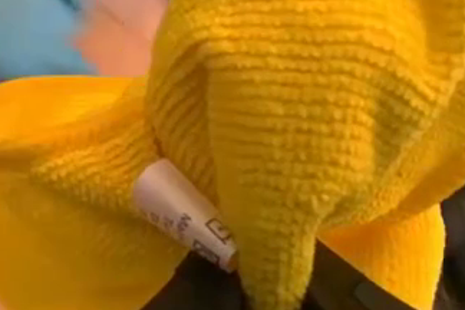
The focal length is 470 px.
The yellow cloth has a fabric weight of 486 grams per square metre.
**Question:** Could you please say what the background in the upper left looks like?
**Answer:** Blurry blue and pinkish patches

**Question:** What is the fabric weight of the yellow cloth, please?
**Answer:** 486 grams per square metre

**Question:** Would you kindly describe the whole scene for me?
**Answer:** A bright yellow, ribbed cloth fills most of the view, gathered into folds that narrow toward the bottom. A pale tag with dark printing sticks out from it, and dark gripper parts are visible at the lower edge. The background in the upper left is blurry, with blue and pinkish patches.

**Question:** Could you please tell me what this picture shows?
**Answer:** It shows a close-up of a bunched-up yellow ribbed cloth with a small pale printed tag, held above dark gripper parts at the bottom edge.

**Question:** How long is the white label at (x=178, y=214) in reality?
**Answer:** 2.3 cm

